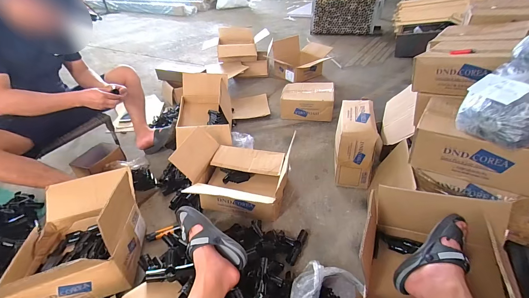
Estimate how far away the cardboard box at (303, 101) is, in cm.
170.9
